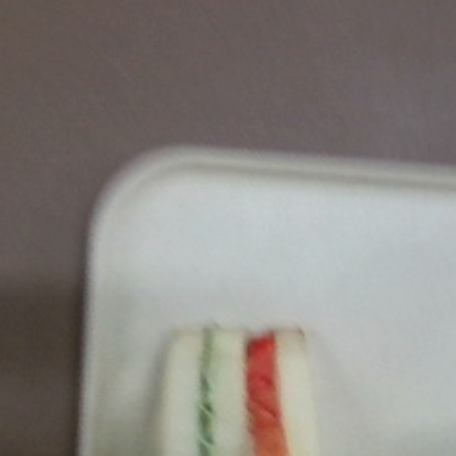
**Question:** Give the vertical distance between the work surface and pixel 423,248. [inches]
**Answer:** 0

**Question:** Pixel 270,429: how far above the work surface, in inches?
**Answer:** 2

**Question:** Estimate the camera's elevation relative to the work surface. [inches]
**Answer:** 11

